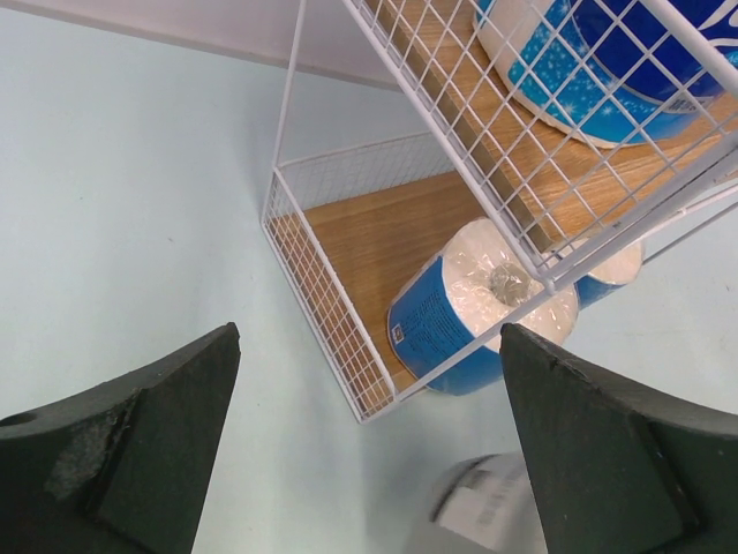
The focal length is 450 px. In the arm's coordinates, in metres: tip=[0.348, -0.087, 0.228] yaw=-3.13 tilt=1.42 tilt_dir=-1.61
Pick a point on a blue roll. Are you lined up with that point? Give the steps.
Blue roll: pixel (461, 313)
Spot straight below the gripper: (281, 447)
Offset right in the image: about 0.095 m
Offset up in the image: about 0.069 m
Image right, in the arm's axes = (cos(yaw), sin(yaw)) = (cos(-3.13), sin(-3.13)) = (-1.000, -0.012)
Image up, in the arm's axes = (-sin(yaw), cos(yaw)) = (0.012, -1.000)
Move = offset right * image right + offset up * image up = 0.095 * (-1.000, -0.012) + 0.069 * (0.012, -1.000) = (-0.094, -0.070) m
Goal = tip + move = (0.348, -0.087) + (-0.094, -0.070) = (0.254, -0.157) m
Distance to move = sqrt((-0.094)^2 + (-0.070)^2) = 0.117 m
Lined up (within 0.02 m)? 0.117 >= 0.02, so no
